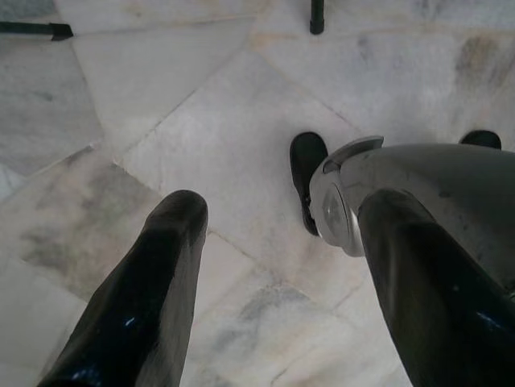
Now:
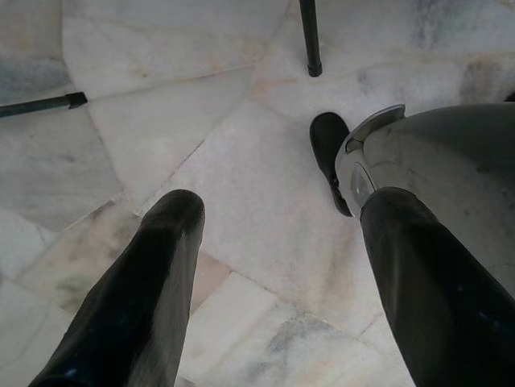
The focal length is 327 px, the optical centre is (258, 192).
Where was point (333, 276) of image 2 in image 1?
[314, 245]
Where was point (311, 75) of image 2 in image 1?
[312, 32]
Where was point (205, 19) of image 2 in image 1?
out of view
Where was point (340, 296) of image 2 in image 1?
[319, 266]
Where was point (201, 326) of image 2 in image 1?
hidden
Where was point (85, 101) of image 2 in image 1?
[71, 35]
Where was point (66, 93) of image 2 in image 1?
[50, 22]
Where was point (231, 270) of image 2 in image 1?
[210, 231]
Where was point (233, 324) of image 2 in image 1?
[207, 288]
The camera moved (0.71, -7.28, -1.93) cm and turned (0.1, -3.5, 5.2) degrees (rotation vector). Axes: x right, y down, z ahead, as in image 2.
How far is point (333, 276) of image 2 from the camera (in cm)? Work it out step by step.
In image 1: (314, 245)
Lens distortion: small
Corrected for the turn = (314, 245) rotated by (-0.1, 3.5, -5.2) degrees = (339, 240)
Shift in y = 240 - 276 = -36 px
Pixels from centre = 240 - 192 = 48 px
Depth = (focal length * move down - pixels from centre * move ahead) / shift = (327 * (-7.28) - 48 * (-1.93)) / (-36) = (-2380.56 - (-92.64)) / (-36) = -2287.92 / (-36) = 63.6 cm
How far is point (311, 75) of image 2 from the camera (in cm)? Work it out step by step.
In image 1: (312, 32)
Lens distortion: small
Corrected for the turn = (312, 32) rotated by (-0.1, 3.5, -5.2) degrees = (318, 26)
Shift in y = 26 - 75 = -49 px
Pixels from centre = 26 - 192 = -166 px
Depth = (focal length * move down - pixels from centre * move ahead) / shift = (327 * (-7.28) - (-166) * (-1.93)) / (-49) = (-2380.56 - 320.38) / (-49) = -2700.94 / (-49) = 55.1 cm
